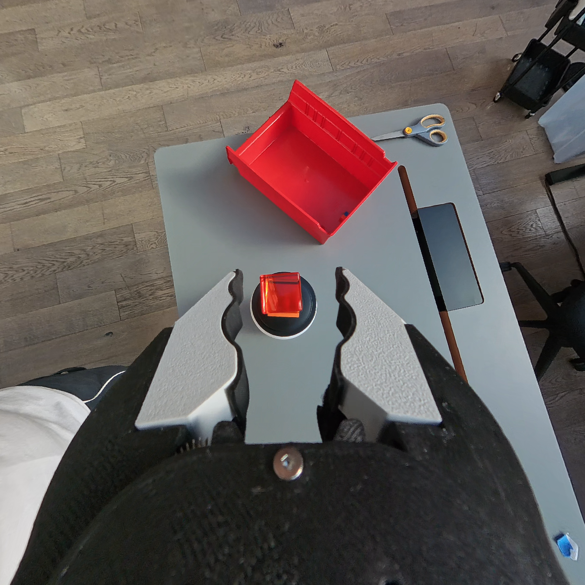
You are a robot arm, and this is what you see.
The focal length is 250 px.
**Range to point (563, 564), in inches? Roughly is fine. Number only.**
20

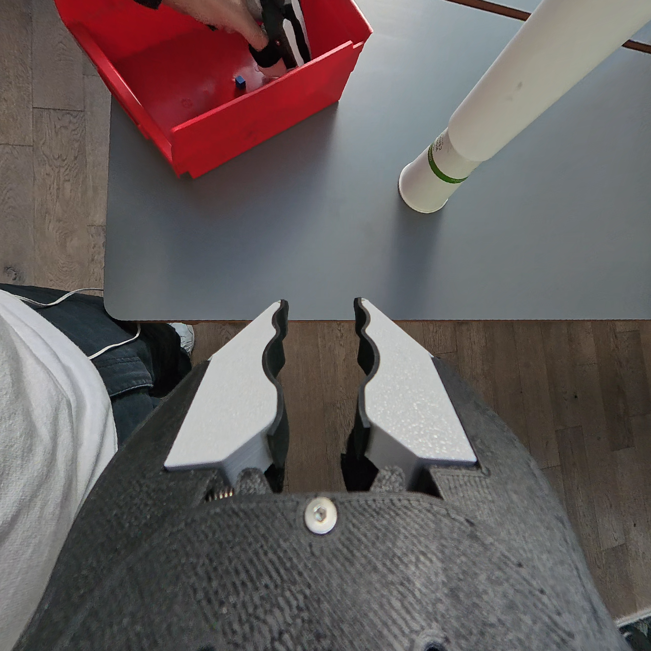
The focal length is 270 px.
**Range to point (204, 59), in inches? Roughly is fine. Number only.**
15

